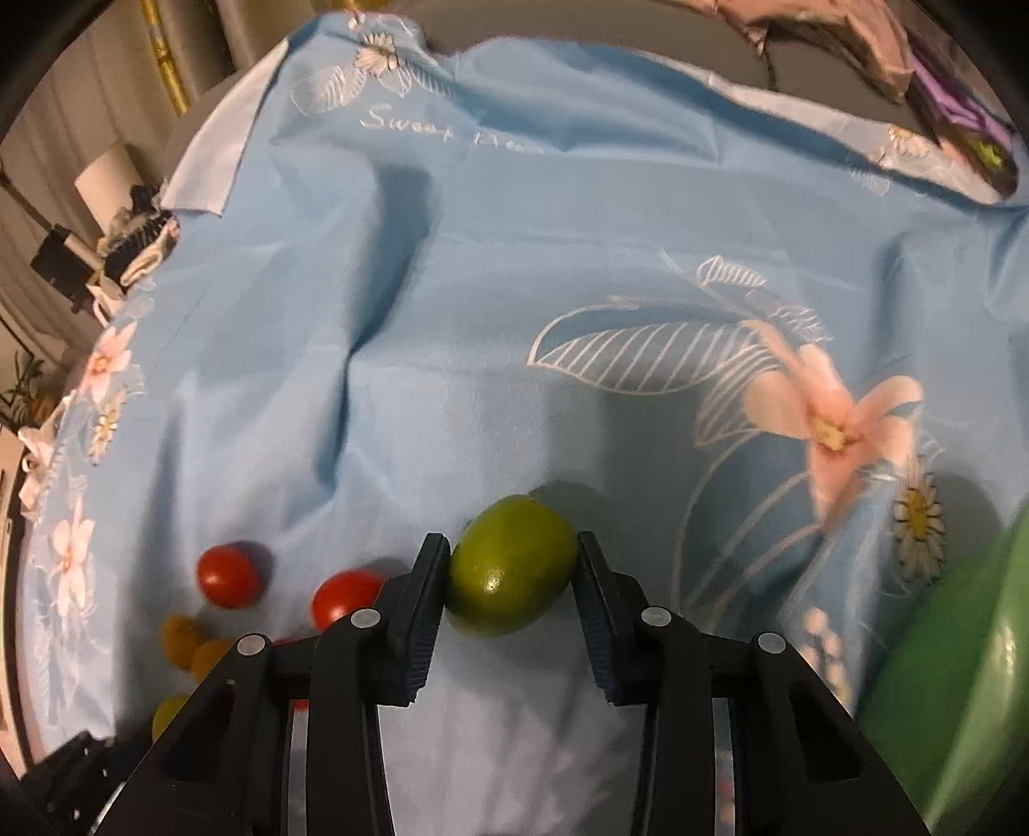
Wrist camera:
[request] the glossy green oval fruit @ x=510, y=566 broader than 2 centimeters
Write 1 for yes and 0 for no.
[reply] 1
